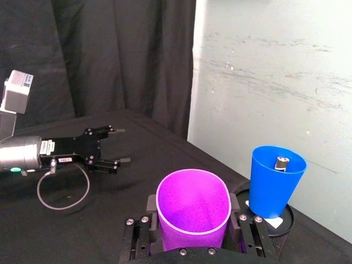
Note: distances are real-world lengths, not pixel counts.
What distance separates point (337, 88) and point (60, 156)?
68.0 centimetres

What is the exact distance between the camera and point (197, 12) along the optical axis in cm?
88.0

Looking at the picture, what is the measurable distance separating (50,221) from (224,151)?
0.741 meters

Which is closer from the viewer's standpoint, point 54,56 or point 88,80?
point 54,56

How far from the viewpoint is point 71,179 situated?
19.15 inches

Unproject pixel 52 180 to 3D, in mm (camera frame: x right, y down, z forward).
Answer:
(-275, 107, 481)

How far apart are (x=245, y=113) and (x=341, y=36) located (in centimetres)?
36.7

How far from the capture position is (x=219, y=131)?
3.157 ft

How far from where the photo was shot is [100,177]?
0.501 meters

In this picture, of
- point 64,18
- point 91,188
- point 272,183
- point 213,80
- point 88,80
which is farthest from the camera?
point 213,80

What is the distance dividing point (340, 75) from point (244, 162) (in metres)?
0.454

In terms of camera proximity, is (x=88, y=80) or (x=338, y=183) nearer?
(x=338, y=183)

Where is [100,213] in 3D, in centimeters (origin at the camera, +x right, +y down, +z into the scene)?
(-14.0, 15.2, 40.5)

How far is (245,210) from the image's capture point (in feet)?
0.981

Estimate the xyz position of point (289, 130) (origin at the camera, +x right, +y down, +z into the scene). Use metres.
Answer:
(0.373, -0.006, 0.709)

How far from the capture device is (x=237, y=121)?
867mm

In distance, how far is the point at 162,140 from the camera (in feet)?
2.203

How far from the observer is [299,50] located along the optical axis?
2.042ft

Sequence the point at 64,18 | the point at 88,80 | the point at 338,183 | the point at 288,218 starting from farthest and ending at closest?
1. the point at 88,80
2. the point at 64,18
3. the point at 338,183
4. the point at 288,218

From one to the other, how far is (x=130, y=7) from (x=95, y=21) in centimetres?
13.0

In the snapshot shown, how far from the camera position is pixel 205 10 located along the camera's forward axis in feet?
2.784

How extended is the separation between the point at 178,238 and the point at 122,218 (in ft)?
0.985

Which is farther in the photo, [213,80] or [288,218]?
[213,80]
